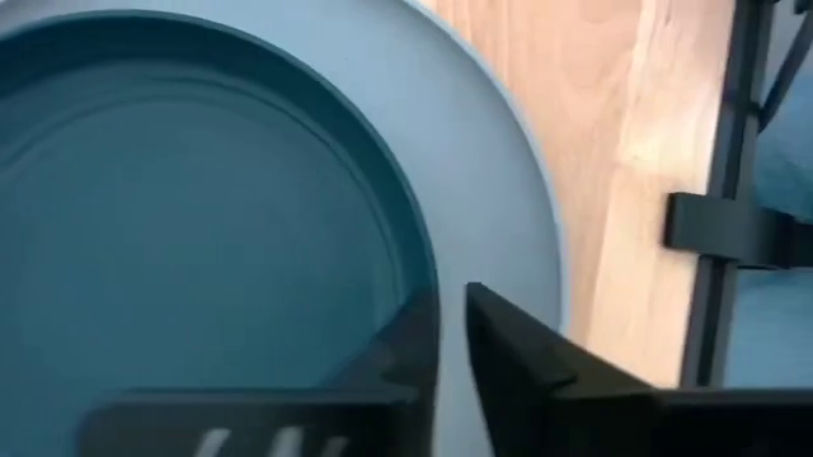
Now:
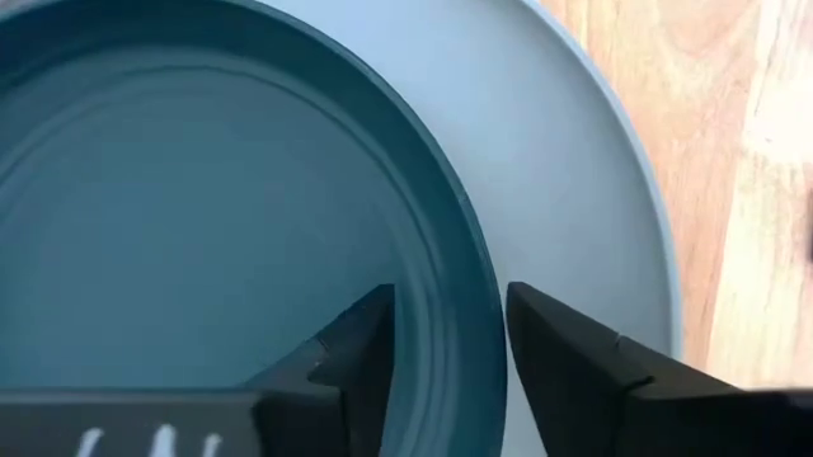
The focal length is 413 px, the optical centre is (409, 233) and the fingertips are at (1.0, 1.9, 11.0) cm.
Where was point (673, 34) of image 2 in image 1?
[570, 72]
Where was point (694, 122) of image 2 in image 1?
[583, 139]
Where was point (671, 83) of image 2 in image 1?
[568, 109]
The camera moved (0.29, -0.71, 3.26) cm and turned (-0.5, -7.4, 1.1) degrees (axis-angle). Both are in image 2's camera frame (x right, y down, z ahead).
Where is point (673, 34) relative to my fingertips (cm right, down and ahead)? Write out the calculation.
In image 1: (570, 72)
Lens distortion: small
Without the rotation = (570, 72) rotated by (0.5, 7.4, -1.1) degrees = (632, 54)
Disparity in x = 632 - 673 = -41 px
Pixels from centre = 632 - 409 = 223 px
Depth = (focal length * move right - pixels from centre * move ahead) / disparity = (413 * 0.29 - 223 * 3.26) / (-41) = (119.77 - 726.98) / (-41) = -607.21 / (-41) = 14.8 cm
Right of the camera ≈ 9.6 cm
Down from the camera ≈ -7.2 cm
Offset = (right, down, depth) - fingertips = (9.6, -7.2, 14.8) - (1.0, 1.9, 11.0) = (8.6, -9.1, 3.8) cm
Between the fingers? no
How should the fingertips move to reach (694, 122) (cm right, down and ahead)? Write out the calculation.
In image 1: (583, 139)
Lens distortion: small
Without the rotation = (583, 139) rotated by (0.5, 7.4, -1.1) degrees = (648, 125)
Disparity in x = 648 - 694 = -46 px
Pixels from centre = 648 - 409 = 239 px
Depth = (focal length * move right - pixels from centre * move ahead) / disparity = (413 * 0.29 - 239 * 3.26) / (-46) = (119.77 - 779.14) / (-46) = -659.37 / (-46) = 14.3 cm
Right of the camera = (x - centre x) * depth / focal length = (694 - 409) * 14.3 / 413 = 9.9 cm
Down from the camera = (y - centre y) * depth / focal length = (122 - 233) * 14.3 / 413 = -3.8 cm
Offset = (right, down, depth) - fingertips = (9.9, -3.8, 14.3) - (1.0, 1.9, 11.0) = (8.9, -5.7, 3.3) cm
Between the fingers? no
